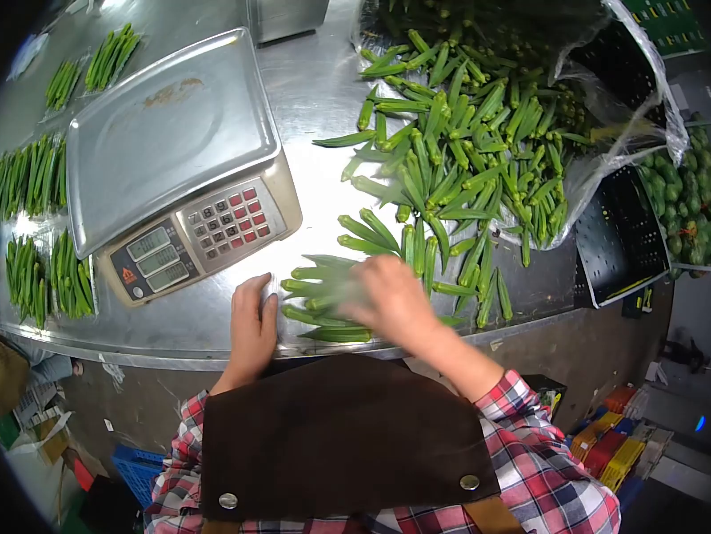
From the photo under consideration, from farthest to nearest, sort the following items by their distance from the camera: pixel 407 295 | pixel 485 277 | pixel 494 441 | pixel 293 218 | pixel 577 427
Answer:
pixel 577 427
pixel 485 277
pixel 293 218
pixel 407 295
pixel 494 441

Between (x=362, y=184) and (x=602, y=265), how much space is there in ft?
3.301

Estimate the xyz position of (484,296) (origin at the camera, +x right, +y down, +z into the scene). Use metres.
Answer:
(0.249, 0.058, 0.488)

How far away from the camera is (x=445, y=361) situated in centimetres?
30.0

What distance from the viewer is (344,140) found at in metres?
0.402

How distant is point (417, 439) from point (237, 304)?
0.266m

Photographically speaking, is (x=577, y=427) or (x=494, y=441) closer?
(x=494, y=441)

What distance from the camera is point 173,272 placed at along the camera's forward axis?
33.8cm

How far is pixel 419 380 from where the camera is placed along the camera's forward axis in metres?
0.273

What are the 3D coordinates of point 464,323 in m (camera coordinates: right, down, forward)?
(0.212, 0.110, 0.496)

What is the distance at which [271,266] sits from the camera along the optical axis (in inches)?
18.60

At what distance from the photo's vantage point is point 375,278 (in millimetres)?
324

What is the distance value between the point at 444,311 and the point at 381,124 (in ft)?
1.166

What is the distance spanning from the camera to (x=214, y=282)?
38.7 centimetres

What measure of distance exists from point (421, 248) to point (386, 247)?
0.062 m

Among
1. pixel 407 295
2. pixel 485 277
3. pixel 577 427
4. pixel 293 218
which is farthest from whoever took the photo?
pixel 577 427

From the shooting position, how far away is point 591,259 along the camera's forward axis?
2.514 feet

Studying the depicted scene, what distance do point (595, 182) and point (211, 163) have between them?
2.362ft

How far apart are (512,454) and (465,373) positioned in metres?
0.151

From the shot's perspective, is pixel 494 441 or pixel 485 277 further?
pixel 485 277

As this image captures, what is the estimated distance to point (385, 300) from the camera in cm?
31.7

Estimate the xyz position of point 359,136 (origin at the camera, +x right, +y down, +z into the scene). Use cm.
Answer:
(0.3, -21.0, 40.8)

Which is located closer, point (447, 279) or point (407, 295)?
point (407, 295)
